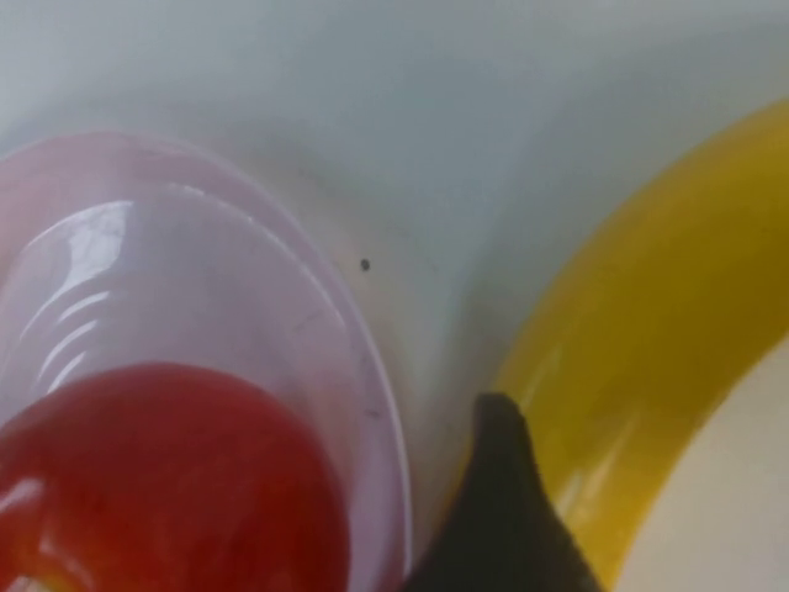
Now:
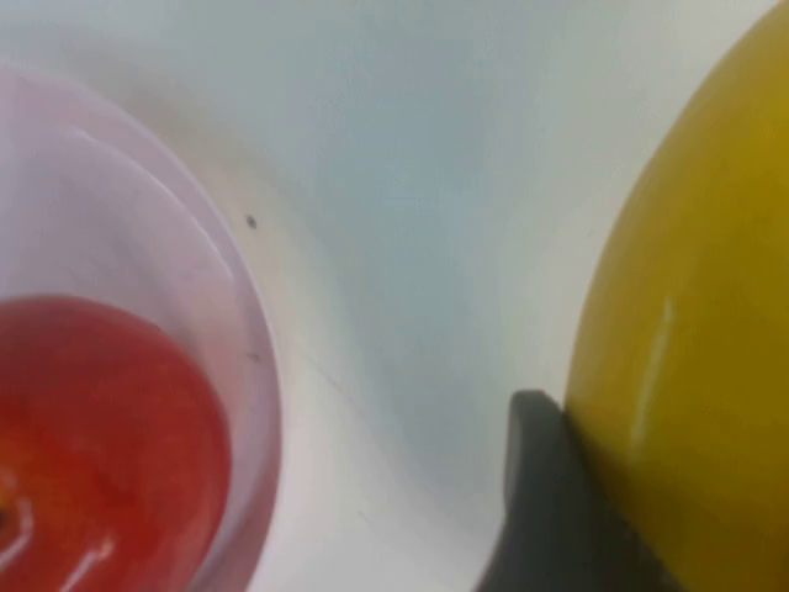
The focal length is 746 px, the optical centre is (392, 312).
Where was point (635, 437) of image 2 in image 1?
moved
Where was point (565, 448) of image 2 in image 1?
on the gripper
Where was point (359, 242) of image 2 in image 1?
[485, 277]
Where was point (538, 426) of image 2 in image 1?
on the gripper
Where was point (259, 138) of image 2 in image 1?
[366, 167]
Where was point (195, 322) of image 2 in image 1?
[307, 377]
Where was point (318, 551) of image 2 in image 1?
out of view
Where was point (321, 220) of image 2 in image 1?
[440, 254]
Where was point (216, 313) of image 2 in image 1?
[328, 367]
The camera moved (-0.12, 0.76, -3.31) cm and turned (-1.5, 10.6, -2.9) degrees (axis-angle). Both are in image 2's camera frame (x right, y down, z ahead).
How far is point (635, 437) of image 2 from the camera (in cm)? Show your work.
In image 1: it moved, so can't triangulate
Depth: about 8.8 cm
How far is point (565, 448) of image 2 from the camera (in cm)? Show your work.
In image 1: it moves with the camera, so can't triangulate
Depth: about 9.6 cm
